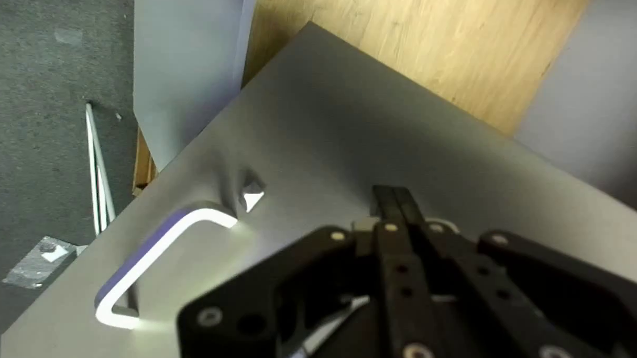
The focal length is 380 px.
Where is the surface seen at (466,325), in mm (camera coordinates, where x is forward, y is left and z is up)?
(89, -34, -34)

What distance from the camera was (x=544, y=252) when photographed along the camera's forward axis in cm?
11.0

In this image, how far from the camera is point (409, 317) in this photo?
79 mm

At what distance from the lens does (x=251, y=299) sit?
0.298 ft

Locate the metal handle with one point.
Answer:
(150, 262)

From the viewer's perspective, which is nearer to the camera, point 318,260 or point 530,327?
point 530,327

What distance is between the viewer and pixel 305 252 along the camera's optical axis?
0.111m

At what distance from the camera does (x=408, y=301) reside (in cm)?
8.5

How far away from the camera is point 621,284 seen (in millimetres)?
96

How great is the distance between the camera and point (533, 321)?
0.079 metres

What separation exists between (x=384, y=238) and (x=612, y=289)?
5.7 cm

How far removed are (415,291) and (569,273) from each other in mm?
45

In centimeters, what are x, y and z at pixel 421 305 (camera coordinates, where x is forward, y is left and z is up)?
(8.3, -2.2, -2.7)

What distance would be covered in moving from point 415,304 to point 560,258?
5.1 centimetres

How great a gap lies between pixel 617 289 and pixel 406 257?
5.0cm

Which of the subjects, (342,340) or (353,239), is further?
(353,239)

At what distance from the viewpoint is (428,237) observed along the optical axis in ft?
0.396
